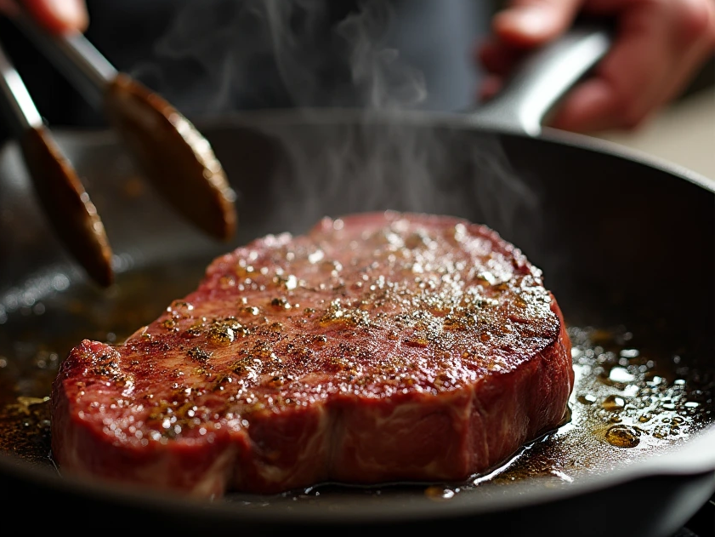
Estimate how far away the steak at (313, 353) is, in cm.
74.9
